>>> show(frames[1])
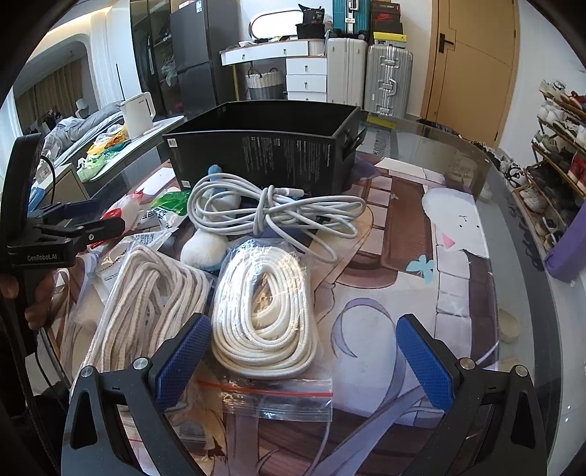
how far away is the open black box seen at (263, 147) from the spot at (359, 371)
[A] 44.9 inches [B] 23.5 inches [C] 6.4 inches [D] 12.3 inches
C
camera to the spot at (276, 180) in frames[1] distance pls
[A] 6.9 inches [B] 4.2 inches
A
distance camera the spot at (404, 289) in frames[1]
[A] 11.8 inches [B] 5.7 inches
B
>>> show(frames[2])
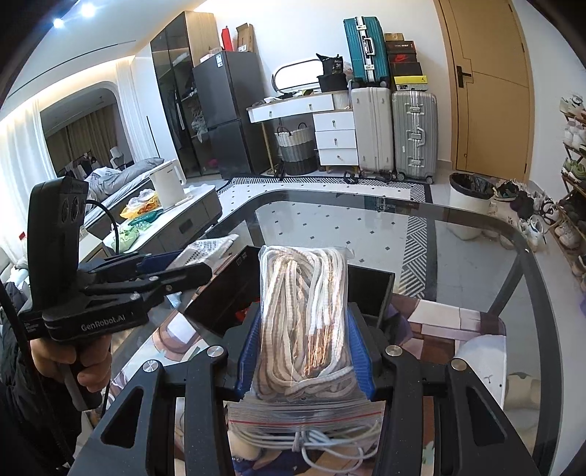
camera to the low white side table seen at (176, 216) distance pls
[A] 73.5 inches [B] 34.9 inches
B
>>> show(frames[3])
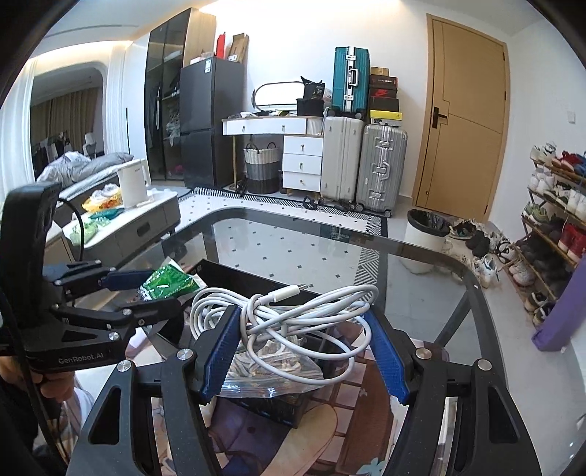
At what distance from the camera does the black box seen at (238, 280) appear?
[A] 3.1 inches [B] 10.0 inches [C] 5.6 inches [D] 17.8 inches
B
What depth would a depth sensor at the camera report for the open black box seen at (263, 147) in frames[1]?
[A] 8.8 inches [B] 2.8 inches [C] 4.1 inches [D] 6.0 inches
D
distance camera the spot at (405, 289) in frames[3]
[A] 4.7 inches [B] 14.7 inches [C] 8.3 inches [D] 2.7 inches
B
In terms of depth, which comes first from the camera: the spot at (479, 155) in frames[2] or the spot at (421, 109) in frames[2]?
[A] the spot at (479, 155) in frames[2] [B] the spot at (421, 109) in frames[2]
B
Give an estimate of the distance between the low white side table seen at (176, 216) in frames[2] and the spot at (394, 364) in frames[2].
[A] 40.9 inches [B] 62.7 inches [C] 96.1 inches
A
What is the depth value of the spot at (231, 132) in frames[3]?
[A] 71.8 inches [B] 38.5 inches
A
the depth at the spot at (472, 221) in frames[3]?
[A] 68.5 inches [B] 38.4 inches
A
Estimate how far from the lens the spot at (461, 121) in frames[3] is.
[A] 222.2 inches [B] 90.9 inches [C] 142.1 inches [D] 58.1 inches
D
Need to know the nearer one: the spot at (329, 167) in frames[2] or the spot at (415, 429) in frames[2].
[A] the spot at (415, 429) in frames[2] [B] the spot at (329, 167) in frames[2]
A
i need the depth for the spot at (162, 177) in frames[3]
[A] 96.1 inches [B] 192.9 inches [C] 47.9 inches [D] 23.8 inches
A
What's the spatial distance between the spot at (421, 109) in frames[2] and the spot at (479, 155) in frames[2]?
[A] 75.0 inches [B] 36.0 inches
B
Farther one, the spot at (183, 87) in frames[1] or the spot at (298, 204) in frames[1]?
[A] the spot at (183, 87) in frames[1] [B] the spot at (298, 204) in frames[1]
A
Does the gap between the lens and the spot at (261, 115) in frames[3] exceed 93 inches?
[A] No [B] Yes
A
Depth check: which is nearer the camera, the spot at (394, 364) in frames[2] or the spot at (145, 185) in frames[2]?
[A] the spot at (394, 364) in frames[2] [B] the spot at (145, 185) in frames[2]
A
